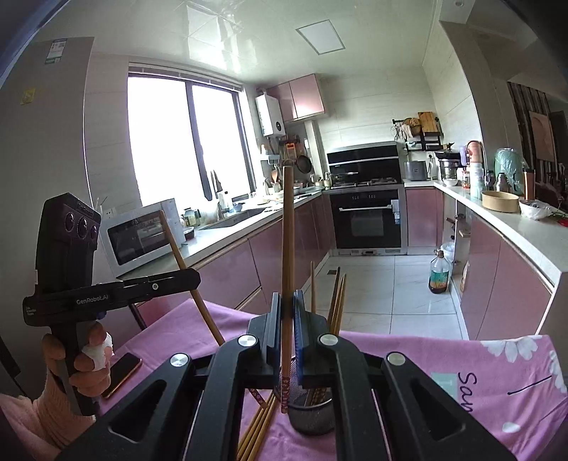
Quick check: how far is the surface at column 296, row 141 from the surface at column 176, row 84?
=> The distance is about 1.8 m.
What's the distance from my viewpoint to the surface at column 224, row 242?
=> 1.0 m from the camera.
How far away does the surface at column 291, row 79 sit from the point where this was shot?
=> Somewhere near 2.2 m.
